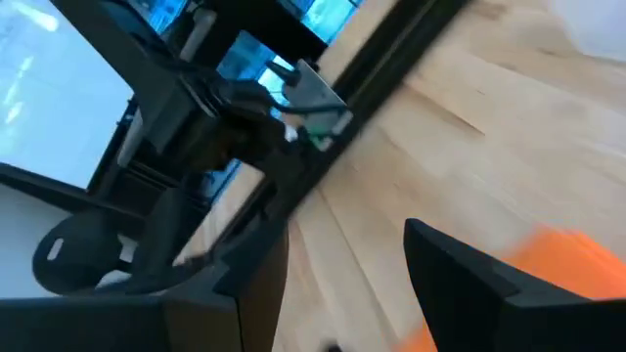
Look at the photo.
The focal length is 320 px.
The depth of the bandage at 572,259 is 0.150 meters.
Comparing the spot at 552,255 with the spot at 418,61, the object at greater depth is the spot at 418,61.
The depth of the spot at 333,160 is 0.327 meters.
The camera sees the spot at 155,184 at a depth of 2.499 meters.
